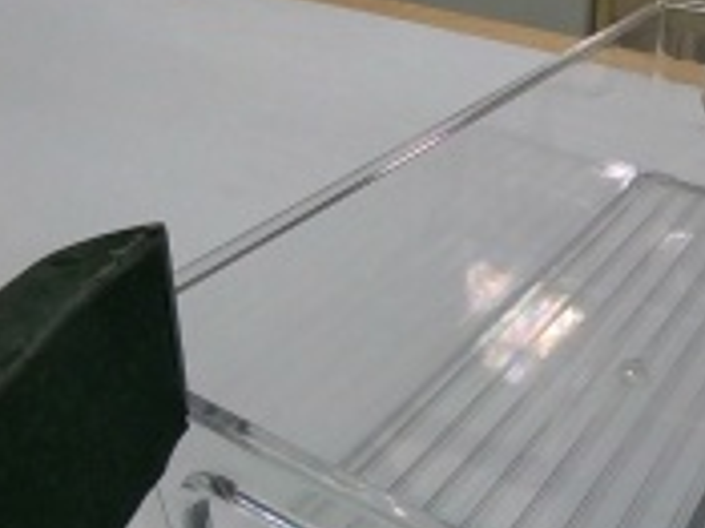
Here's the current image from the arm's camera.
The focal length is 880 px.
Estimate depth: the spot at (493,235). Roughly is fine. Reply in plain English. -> The camera is 25 centimetres from the spot at (493,235).
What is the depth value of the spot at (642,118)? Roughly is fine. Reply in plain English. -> Maybe 32 centimetres.
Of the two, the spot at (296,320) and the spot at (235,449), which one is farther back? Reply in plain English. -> The spot at (296,320), by depth.
